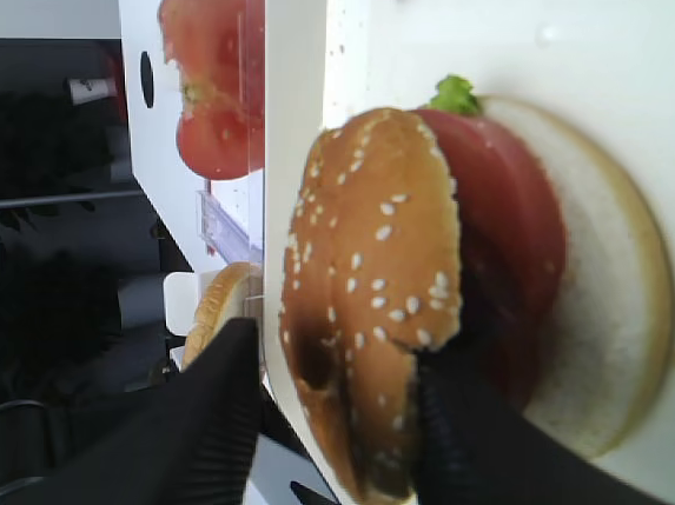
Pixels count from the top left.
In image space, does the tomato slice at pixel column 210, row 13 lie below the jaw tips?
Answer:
no
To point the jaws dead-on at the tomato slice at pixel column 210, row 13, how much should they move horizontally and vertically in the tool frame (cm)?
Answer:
5.0cm left; 5.9cm up
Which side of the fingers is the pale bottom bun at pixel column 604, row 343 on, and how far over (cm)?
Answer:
5.8cm right
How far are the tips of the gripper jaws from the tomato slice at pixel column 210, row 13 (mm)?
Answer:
181mm
